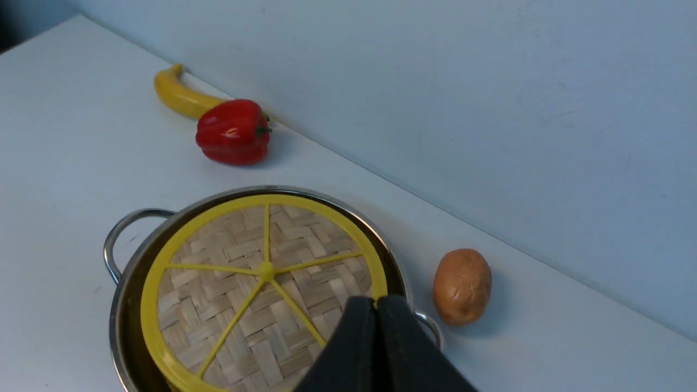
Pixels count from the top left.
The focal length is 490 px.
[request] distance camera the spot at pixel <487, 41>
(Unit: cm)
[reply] Somewhere near 49 cm.
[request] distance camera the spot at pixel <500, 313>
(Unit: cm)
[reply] Somewhere near 59 cm.
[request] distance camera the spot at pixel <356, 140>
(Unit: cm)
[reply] Somewhere near 69 cm.
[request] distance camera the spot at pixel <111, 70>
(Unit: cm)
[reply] Somewhere near 77 cm.
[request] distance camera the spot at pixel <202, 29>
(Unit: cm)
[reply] Somewhere near 70 cm.
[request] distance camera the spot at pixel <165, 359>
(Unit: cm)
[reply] Somewhere near 40 cm.
